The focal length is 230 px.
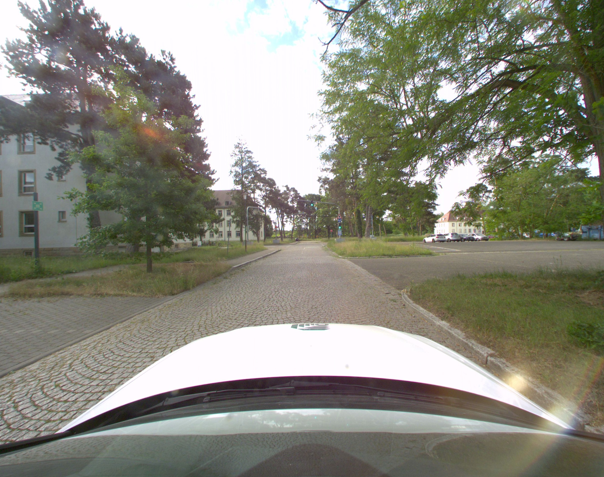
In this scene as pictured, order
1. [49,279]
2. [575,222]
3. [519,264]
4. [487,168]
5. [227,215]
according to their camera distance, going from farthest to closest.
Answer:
[227,215], [519,264], [49,279], [487,168], [575,222]

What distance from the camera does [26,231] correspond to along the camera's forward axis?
67.2ft

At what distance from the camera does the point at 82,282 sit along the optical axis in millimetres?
7792

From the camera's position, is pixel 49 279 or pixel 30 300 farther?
pixel 49 279

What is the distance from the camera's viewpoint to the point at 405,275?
331 inches

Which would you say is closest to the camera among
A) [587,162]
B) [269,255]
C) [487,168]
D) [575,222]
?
[575,222]

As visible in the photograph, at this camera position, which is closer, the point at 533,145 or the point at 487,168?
the point at 533,145

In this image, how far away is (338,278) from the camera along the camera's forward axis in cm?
840

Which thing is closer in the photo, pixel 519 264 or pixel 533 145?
pixel 533 145

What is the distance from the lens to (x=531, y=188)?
29.6 meters

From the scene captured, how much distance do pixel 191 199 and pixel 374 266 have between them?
9.11 m

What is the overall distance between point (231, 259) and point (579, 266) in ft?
52.3

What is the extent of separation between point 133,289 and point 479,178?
10660 millimetres

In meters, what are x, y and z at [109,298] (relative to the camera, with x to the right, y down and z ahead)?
(-5.43, 1.67, 6.61)

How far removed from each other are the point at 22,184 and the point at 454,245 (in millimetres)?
40418

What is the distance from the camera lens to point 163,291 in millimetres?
7029

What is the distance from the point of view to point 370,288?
6.95 metres

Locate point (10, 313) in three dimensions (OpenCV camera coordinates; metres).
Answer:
(-6.62, 1.68, 5.39)

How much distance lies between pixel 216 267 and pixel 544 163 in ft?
42.0

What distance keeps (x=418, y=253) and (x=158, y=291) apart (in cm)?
1567

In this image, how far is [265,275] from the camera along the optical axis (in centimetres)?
926

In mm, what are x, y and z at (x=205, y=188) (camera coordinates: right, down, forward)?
(-3929, -2014, 9492)

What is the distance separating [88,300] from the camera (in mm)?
6549
